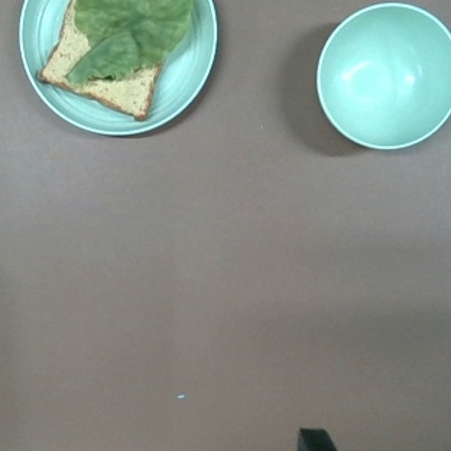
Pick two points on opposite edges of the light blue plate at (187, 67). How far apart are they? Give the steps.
True span ≈ 19.8 cm
Opposite edges: (19, 33), (216, 33)
Span in pixels = 216 - 19 = 197 px
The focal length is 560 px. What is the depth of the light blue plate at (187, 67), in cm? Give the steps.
Distance from the camera = focal length · true span / span in pixels = 560 · 19.8 / 197 = 56.3 cm
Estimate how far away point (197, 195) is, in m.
0.592
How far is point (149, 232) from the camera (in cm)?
59.8
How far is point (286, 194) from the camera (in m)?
0.588
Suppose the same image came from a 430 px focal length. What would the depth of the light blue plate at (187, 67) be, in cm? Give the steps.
Distance from the camera = focal length · true span / span in pixels = 430 · 19.8 / 197 = 43.2 cm
